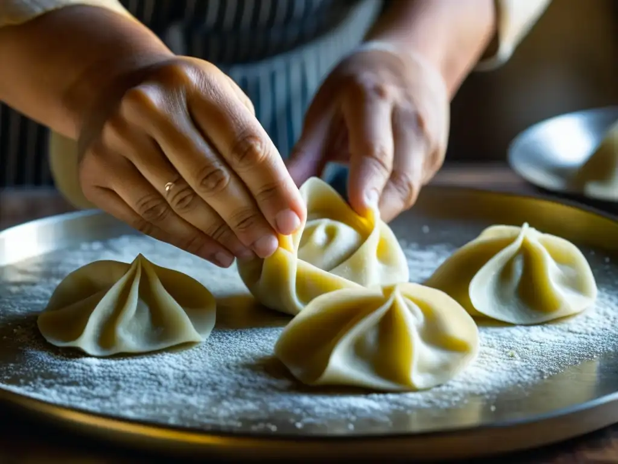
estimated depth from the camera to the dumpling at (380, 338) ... 52.3cm.
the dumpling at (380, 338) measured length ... 8.5cm.
